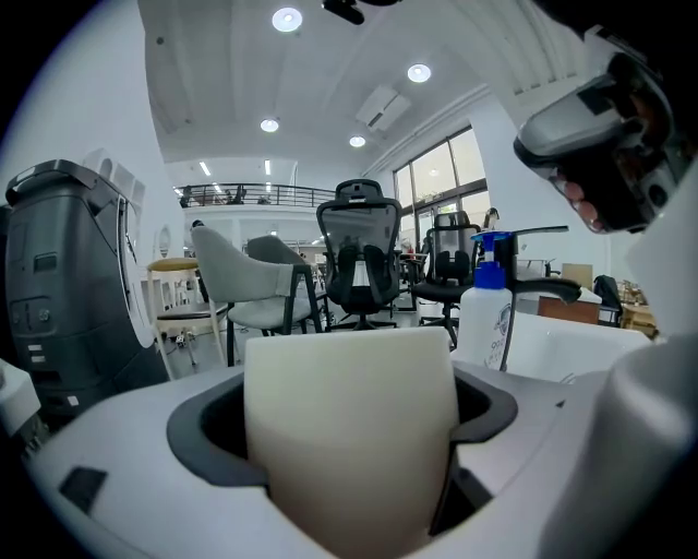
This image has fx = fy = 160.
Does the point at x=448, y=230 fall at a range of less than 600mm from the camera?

no

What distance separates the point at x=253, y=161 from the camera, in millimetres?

4627mm

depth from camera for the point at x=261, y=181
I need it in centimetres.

515.1cm

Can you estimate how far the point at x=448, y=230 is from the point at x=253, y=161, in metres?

6.686m

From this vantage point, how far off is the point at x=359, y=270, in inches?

39.4in

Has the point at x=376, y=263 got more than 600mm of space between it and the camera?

yes

